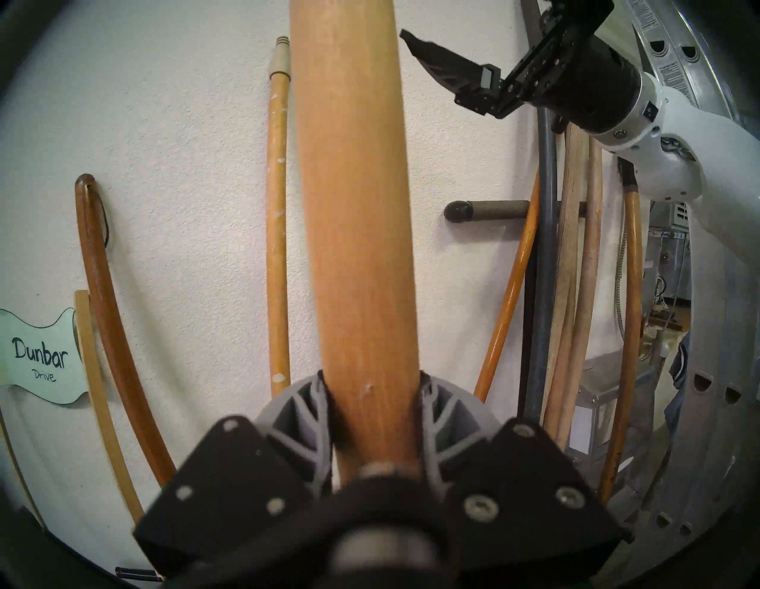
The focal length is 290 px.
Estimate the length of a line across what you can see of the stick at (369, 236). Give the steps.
Physical size ≈ 3.5 cm
Edges: (307, 242), (411, 233)
Size in the image = √((411 − 307)² + (242 − 233)²) = 104 px
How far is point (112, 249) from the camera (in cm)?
33.7
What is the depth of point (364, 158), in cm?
8.7
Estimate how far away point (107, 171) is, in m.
0.313
